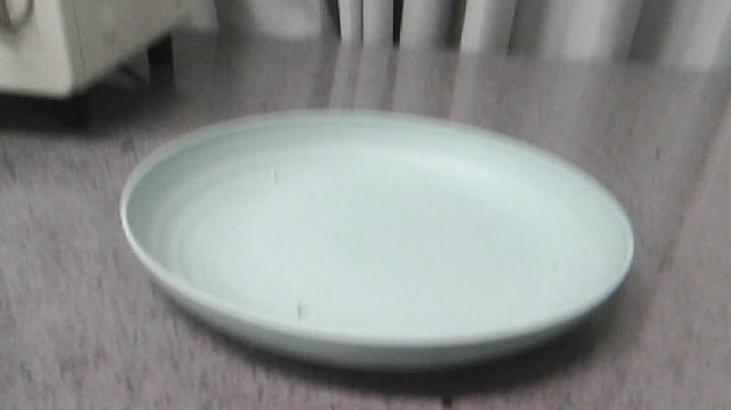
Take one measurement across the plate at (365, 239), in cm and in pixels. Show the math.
Actual size ≈ 18.2 cm
Edges: (124, 230), (631, 251)
Apparent size = √((631 - 124)² + (251 - 230)²) = 507 px
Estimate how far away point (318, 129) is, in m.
0.343
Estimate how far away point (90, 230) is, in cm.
27.9
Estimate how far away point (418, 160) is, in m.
0.345
